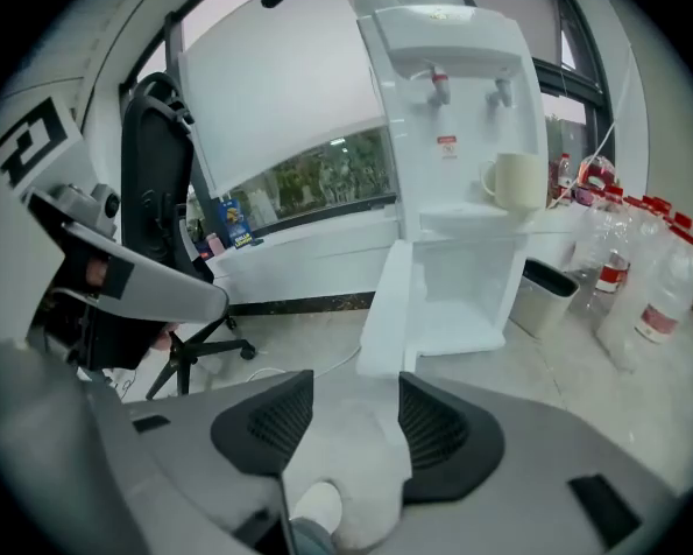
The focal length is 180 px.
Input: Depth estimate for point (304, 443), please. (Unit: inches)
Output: I'd say 15.0 inches.
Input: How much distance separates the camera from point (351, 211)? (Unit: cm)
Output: The camera is 88.2 centimetres from point (351, 211).
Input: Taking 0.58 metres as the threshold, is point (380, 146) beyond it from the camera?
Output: Yes
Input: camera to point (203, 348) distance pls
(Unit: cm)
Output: About 62.1 centimetres from the camera.
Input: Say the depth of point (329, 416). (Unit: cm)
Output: 43.8 centimetres.
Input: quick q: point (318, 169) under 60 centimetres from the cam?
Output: No
